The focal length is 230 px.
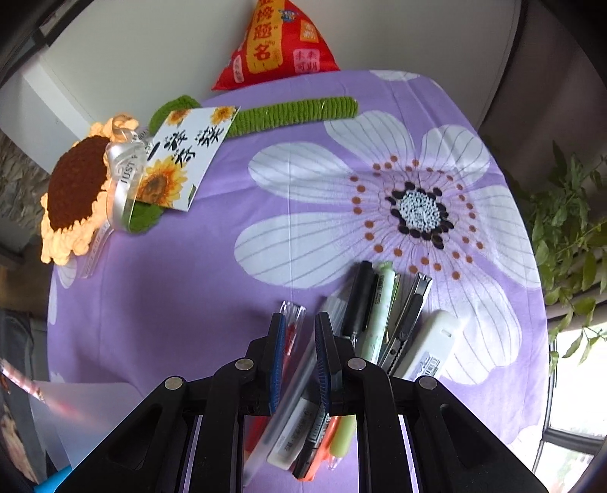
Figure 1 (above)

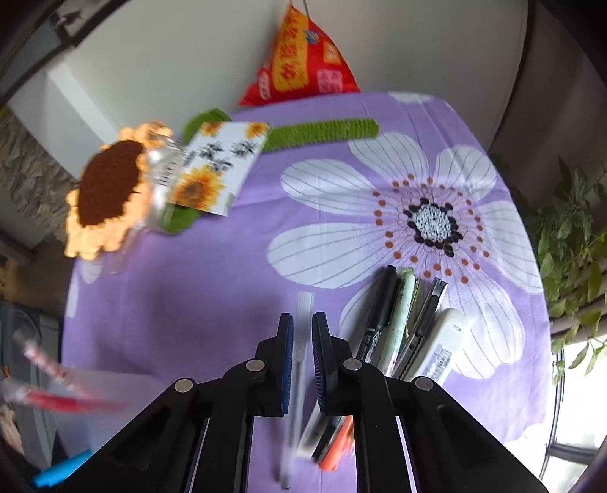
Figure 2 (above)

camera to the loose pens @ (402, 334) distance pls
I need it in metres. 0.133
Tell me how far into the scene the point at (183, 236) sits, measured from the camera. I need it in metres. 0.205
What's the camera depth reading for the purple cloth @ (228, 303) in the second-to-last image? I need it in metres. 0.149
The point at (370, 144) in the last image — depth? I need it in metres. 0.207
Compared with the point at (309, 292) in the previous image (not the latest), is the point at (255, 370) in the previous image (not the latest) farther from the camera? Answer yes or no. No.
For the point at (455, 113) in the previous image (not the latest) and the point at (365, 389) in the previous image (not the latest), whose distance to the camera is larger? point at (455, 113) in the previous image (not the latest)
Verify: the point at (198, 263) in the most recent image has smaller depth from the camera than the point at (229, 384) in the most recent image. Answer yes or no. No.
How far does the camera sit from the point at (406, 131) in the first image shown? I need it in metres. 0.174
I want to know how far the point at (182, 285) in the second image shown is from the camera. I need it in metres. 0.185
